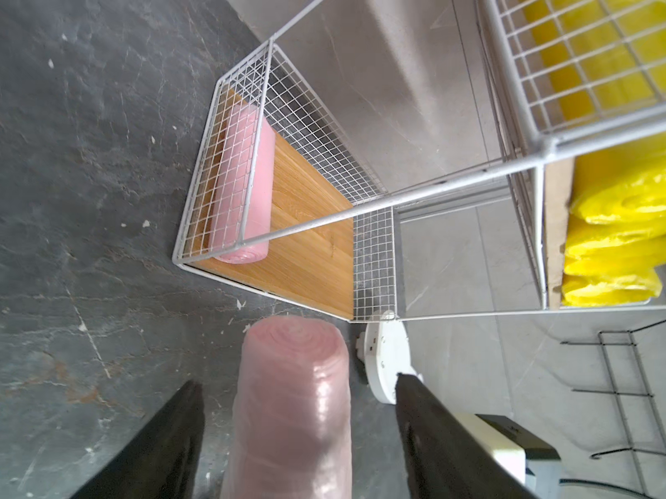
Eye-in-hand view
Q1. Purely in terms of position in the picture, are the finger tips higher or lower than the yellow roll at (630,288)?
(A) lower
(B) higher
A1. (A)

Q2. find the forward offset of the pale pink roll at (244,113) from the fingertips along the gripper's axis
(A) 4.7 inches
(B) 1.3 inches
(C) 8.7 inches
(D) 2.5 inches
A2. (C)

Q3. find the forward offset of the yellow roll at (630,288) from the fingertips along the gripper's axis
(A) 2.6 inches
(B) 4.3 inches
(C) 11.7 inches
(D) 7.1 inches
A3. (B)

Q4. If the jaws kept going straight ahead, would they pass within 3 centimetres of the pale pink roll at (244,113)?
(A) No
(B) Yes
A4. (A)

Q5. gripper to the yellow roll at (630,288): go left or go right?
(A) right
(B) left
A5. (A)

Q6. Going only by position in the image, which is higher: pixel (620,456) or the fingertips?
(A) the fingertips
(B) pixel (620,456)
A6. (A)

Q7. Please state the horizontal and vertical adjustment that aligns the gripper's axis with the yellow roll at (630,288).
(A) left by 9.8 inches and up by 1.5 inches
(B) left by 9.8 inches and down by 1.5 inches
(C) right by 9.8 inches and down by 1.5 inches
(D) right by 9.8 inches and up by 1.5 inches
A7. (C)

